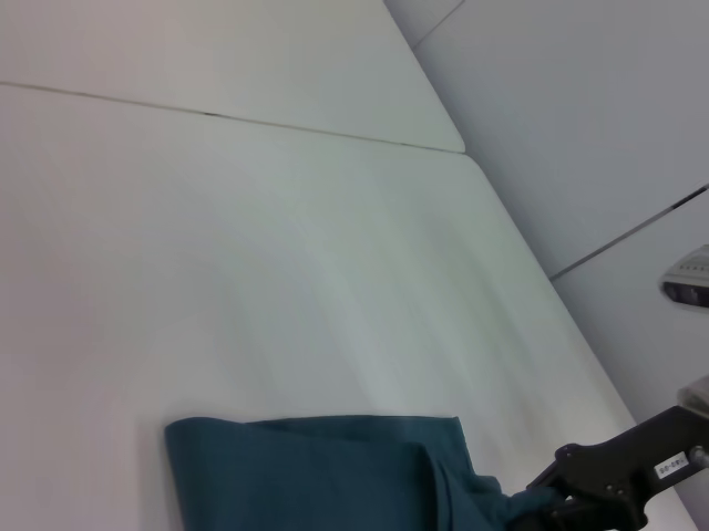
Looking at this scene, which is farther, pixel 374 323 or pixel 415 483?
pixel 374 323

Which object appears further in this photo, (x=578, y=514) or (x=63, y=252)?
(x=578, y=514)

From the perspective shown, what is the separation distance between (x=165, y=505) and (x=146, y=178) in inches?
8.36

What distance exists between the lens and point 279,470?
0.373 m

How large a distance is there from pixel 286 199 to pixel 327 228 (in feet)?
0.145

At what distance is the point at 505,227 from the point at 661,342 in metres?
0.228

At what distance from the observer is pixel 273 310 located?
1.521ft

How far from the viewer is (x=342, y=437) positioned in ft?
1.428

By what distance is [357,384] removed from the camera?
0.485 metres

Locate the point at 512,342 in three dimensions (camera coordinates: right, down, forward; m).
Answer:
(0.169, 0.074, 0.694)

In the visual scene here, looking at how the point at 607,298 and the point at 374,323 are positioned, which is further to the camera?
the point at 607,298

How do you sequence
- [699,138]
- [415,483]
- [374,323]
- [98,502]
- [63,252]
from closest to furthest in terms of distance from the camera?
[98,502] → [63,252] → [415,483] → [374,323] → [699,138]

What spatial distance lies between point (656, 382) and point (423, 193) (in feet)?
1.220

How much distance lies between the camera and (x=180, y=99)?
51.6 centimetres

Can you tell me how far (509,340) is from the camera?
0.693 meters

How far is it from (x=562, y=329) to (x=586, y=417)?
0.396ft

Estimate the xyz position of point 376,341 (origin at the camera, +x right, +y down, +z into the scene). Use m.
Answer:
(0.023, 0.056, 0.529)

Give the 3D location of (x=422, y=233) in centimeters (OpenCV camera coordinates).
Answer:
(7.6, -3.7, 68.4)

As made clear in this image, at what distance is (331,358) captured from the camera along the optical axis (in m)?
0.480

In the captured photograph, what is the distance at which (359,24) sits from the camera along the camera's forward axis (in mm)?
860

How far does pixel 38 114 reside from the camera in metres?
0.410

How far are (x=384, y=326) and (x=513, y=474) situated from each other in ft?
0.544

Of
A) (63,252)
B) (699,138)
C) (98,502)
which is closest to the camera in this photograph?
(98,502)
